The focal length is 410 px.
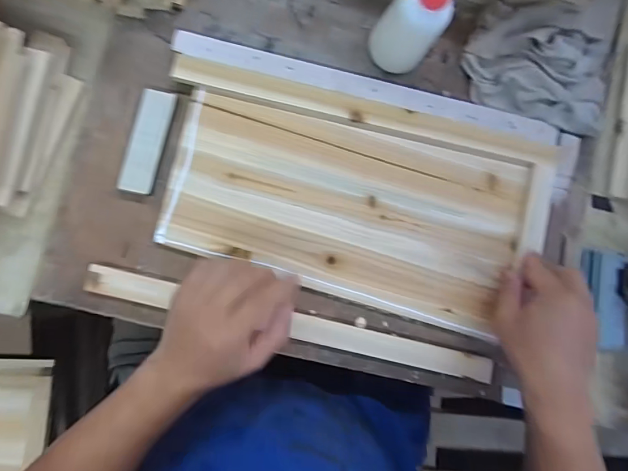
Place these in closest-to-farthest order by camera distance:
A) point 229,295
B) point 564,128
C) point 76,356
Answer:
point 229,295 → point 564,128 → point 76,356

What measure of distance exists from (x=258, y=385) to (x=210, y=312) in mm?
158

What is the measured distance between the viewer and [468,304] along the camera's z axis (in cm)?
45.7

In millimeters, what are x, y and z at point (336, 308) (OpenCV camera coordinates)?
(24, 83, 457)

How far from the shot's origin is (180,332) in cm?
35.1

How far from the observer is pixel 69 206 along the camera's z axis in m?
0.411

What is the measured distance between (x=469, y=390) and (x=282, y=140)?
1.185 ft

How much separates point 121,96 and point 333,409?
415 millimetres

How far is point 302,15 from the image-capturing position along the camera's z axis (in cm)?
46.5

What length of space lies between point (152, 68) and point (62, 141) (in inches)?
4.86

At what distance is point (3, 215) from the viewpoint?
1.326 feet

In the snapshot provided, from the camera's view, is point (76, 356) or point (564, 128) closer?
point (564, 128)

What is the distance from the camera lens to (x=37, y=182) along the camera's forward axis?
405 mm

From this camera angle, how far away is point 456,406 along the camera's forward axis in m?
1.060

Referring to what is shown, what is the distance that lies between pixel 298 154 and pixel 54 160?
259 millimetres

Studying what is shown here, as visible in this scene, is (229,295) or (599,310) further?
(599,310)

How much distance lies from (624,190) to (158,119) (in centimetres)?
56.2

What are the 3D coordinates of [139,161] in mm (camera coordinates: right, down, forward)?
(-180, -76, 409)

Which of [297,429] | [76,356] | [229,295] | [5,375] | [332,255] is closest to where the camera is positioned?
[229,295]

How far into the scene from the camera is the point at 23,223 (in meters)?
0.405

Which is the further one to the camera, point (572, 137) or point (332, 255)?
point (572, 137)

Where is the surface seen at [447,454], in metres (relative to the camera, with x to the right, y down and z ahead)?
(0.347, 0.576, 1.083)

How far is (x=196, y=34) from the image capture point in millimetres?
427
